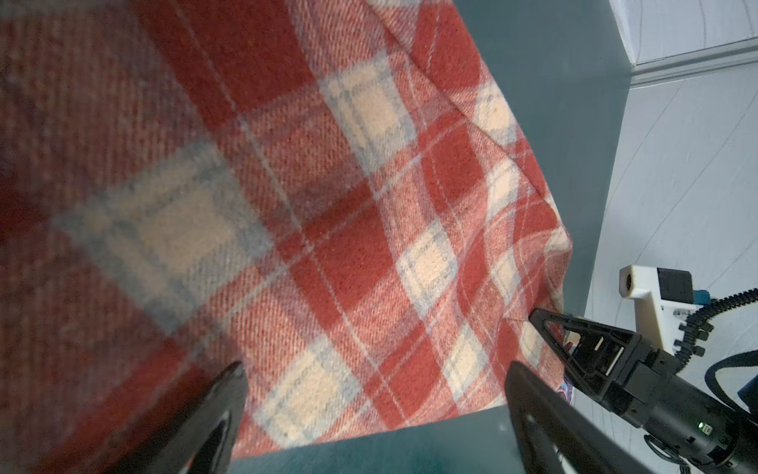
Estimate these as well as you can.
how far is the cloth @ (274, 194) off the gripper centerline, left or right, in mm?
Left 37 mm
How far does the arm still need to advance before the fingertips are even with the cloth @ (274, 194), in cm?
3.6 cm
